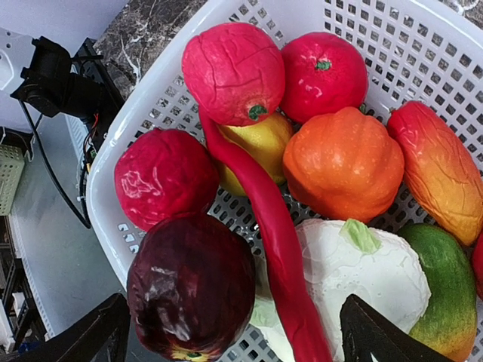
Measured sideways from the fingers, the position of the basket seen at x=421, y=52 is 11.6cm right.
For a straight-on approach to the red chili pepper seen at x=297, y=312, shift the end effector 3.1cm right and 2.0cm down.
The red chili pepper seen at x=297, y=312 appears at a camera distance of 11.4cm.
The camera sees the basket seen at x=421, y=52 at a depth of 11.8cm.
As shown by the wrist cam, the gripper reaches the basket seen at x=421, y=52 in aim by moving up.
